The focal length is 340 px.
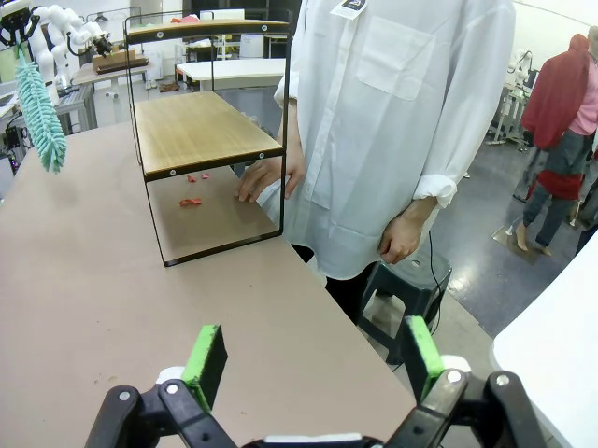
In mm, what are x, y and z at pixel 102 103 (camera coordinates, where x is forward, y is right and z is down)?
(3184, -2252, -1506)

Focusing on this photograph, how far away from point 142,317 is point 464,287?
1.781 metres

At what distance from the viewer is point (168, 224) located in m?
0.587

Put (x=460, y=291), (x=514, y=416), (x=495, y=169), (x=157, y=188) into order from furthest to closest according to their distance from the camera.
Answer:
1. (x=495, y=169)
2. (x=460, y=291)
3. (x=157, y=188)
4. (x=514, y=416)

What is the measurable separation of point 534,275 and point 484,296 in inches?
21.80

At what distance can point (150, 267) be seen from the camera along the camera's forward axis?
496mm

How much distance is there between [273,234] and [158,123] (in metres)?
0.297

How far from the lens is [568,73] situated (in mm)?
1302

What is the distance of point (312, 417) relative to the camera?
1.088 feet

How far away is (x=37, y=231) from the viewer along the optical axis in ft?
1.769

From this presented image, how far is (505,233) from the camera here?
221.7 cm

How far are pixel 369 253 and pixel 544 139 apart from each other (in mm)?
1778

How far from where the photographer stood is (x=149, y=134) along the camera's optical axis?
1.699 feet

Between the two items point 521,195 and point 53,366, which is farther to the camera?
point 521,195

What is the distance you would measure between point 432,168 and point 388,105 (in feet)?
0.449

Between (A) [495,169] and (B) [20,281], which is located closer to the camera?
(B) [20,281]

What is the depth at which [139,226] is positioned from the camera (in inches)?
22.71

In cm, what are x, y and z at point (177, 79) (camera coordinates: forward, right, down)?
(532.8, -219.3, -278.2)

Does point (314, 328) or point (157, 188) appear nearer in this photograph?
point (314, 328)

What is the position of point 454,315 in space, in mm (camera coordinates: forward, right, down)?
(1587, 806, 417)

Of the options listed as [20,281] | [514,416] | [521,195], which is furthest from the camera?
[521,195]

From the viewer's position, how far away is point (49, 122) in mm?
524

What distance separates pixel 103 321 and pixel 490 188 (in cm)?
321.6
